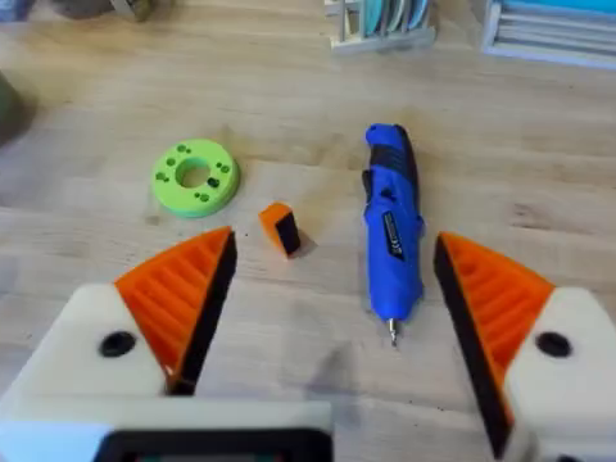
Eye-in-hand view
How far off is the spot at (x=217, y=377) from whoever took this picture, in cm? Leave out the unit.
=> 43.2
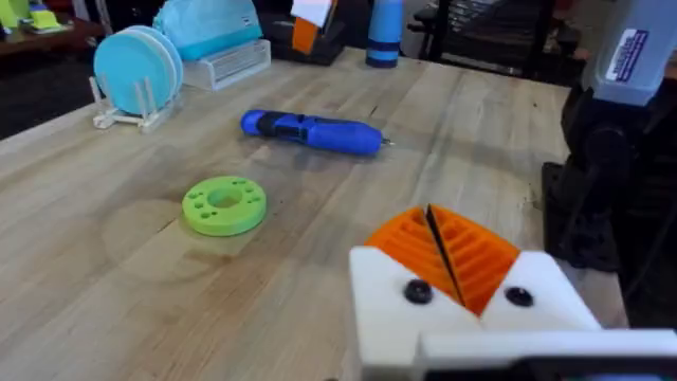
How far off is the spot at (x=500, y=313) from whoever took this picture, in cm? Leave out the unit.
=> 10.6
